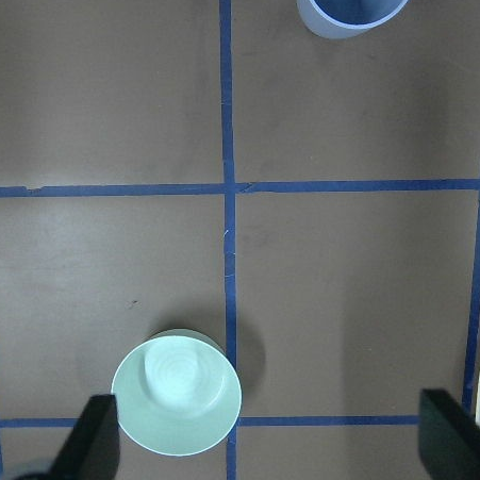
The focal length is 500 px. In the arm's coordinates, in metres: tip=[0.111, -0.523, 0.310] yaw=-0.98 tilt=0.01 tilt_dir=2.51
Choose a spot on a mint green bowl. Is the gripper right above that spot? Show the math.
Mint green bowl: at (176, 386)
Where the gripper would land: (246, 247)
Error right in the image ≈ -0.073 m
Error up in the image ≈ -0.141 m
Image right, in the arm's axes = (cos(yaw), sin(yaw)) = (cos(-0.98), sin(-0.98)) = (0.557, -0.830)
Image up, in the arm's axes = (-sin(yaw), cos(yaw)) = (0.830, 0.557)
Move = error right * image right + error up * image up = -0.073 * (0.557, -0.830) + (-0.141) * (0.830, 0.557) = (-0.158, -0.018) m
New position = tip + move = (0.111, -0.523) + (-0.158, -0.018) = (-0.047, -0.541) m
Distance to move = sqrt((-0.158)^2 + (-0.018)^2) = 0.159 m
Lined up (within 0.02 m)? 0.159 >= 0.02, so no
